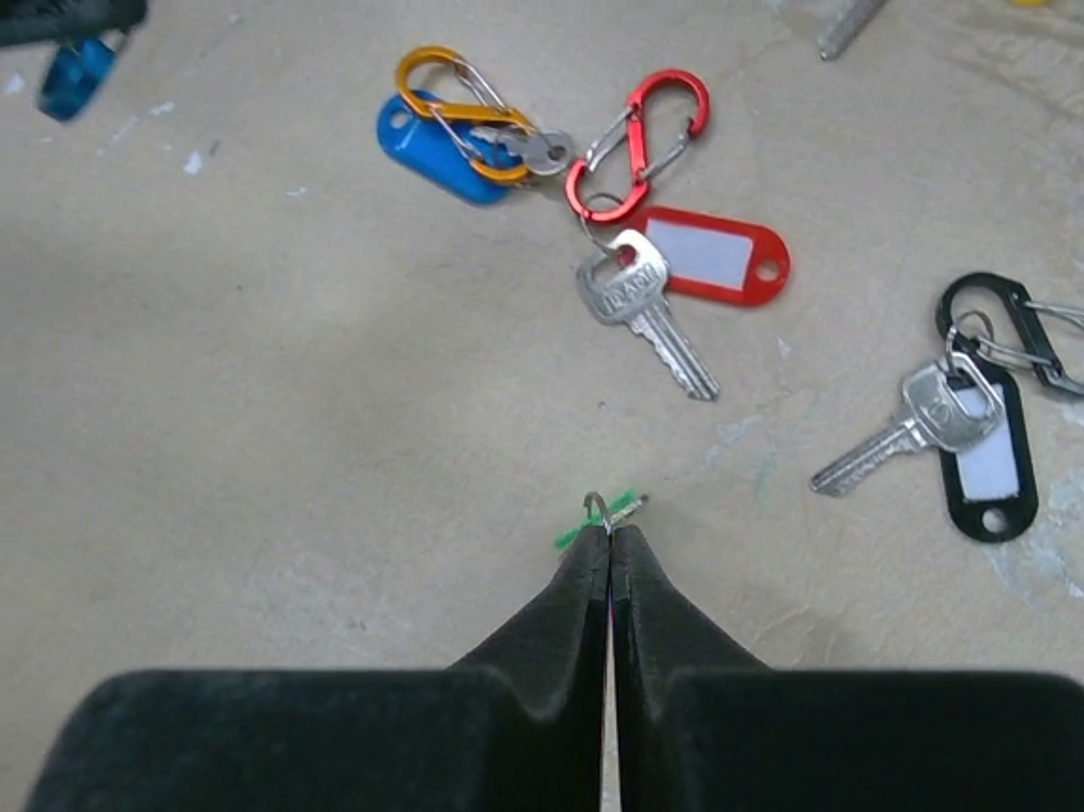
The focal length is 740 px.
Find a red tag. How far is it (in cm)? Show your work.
Location: (730, 262)
Edges: (658, 247), (789, 273)
Apparent size = √((789 − 658)² + (273 − 247)²) = 134 px
True size ≈ 3.7 cm
Depth = focal length × true size / apparent size = 740 × 3.7 / 134 = 20.4 cm
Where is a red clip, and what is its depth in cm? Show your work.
Location: (630, 121)
Edges: (578, 214), (697, 78)
Apparent size = √((697 − 578)² + (214 − 78)²) = 181 px
True size ≈ 5.1 cm
Depth = focal length × true size / apparent size = 740 × 5.1 / 181 = 20.9 cm
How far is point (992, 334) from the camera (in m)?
0.196
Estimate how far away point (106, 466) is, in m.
0.229
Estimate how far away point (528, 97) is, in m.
0.218
